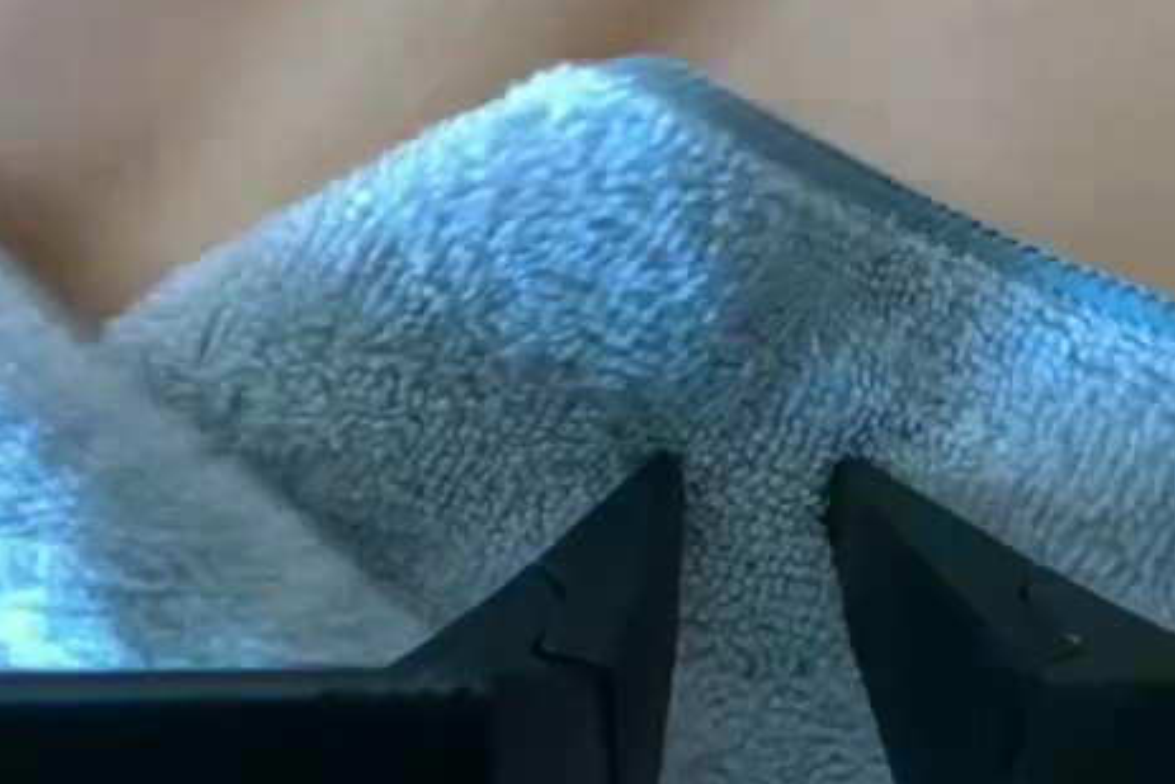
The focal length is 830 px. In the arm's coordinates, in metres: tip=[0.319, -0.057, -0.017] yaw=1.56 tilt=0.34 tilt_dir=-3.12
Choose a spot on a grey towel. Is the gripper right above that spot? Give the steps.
Grey towel: at (714, 313)
Going straight down, the gripper lands at: (769, 503)
Error right in the image ≈ -0.007 m
Error up in the image ≈ 0.025 m
Image right, in the arm's axes = (cos(yaw), sin(yaw)) = (cos(1.56), sin(1.56)) = (0.011, 1.000)
Image up, in the arm's axes = (-sin(yaw), cos(yaw)) = (-1.000, 0.011)
Move = error right × image right + error up × image up = -0.007 × (0.011, 1.000) + 0.025 × (-1.000, 0.011) = (-0.025, -0.007) m
Target = tip + move = (0.319, -0.057) + (-0.025, -0.007) = (0.294, -0.064) m
Length of the move = √((-0.025)² + (-0.007)²) = 0.026 m
Lined up (within 0.02 m)? 0.026 ≥ 0.02, so no
